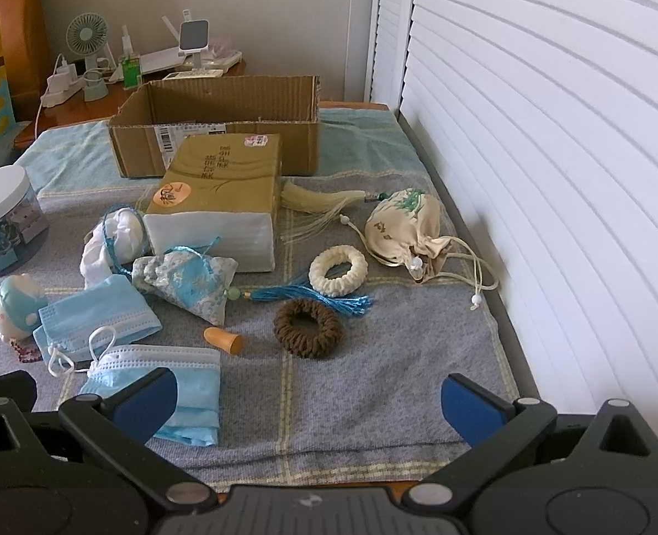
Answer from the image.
How far from the camera would you say point <191, 90> is?
=> 0.475 m
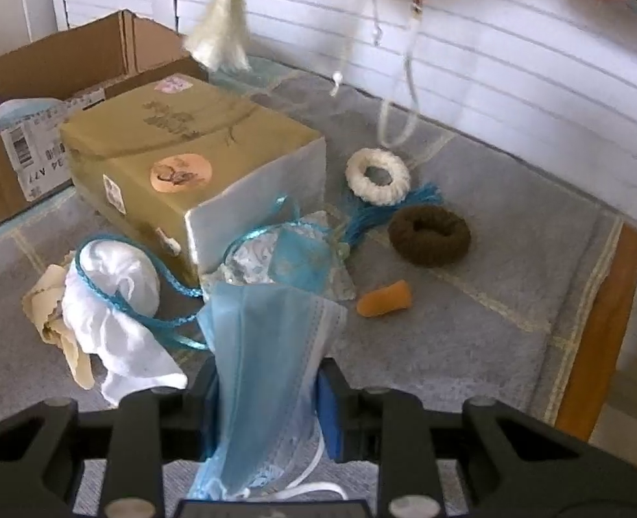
How far from the camera would you say point <510, 11> is?
=> 0.313 m
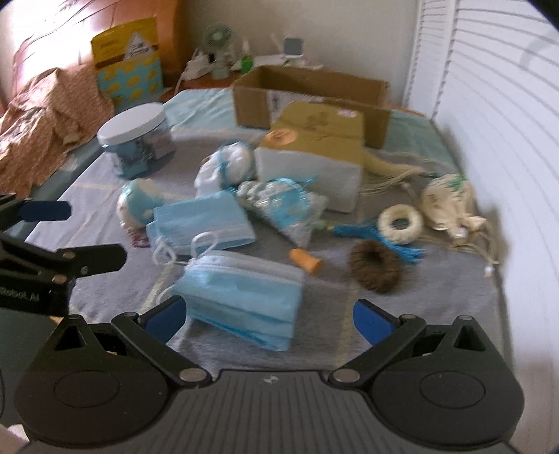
How far from the camera would you say point <58, 133> is?
=> 0.550 m
